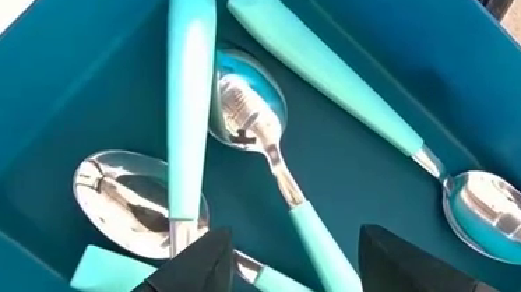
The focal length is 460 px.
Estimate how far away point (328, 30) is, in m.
0.216
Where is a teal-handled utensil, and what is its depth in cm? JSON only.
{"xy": [493, 217], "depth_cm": 21.9}
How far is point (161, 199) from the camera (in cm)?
17.6
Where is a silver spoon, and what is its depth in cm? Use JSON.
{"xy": [247, 111], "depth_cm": 19.5}
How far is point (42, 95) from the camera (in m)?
0.174
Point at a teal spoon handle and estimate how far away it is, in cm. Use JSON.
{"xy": [280, 30], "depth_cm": 19.2}
